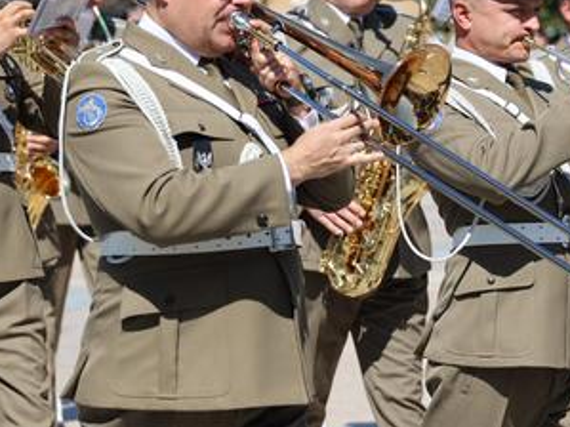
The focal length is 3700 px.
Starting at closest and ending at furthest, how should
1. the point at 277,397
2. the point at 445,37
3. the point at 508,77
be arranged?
the point at 277,397, the point at 508,77, the point at 445,37

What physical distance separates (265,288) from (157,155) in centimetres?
46

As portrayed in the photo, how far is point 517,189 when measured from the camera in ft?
33.4

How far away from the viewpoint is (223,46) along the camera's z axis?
29.9 feet

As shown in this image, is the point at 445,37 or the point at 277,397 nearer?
the point at 277,397

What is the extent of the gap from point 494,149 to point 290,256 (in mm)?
1142

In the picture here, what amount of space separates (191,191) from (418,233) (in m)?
5.47

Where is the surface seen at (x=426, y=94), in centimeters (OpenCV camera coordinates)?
(36, -30, 937)

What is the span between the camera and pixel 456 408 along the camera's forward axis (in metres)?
10.3

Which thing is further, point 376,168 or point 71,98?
point 376,168

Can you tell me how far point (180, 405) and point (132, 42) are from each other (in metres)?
0.94

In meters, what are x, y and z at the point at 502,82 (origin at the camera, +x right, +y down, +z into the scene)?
(0.61, -0.37, 10.44)

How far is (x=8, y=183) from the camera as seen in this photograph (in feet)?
41.1

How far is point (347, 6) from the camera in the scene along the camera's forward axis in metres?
14.2

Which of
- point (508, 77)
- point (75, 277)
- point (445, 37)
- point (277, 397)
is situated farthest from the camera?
point (75, 277)

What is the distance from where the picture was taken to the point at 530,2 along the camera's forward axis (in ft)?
34.4

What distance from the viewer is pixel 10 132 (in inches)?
493

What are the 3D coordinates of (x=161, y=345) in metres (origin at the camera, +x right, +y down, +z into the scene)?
(-0.30, 0.32, 8.95)

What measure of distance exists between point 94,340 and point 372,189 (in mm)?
3080

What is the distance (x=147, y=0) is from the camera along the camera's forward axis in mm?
9507

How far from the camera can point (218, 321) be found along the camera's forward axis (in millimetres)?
8952

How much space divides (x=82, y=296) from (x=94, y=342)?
1578cm
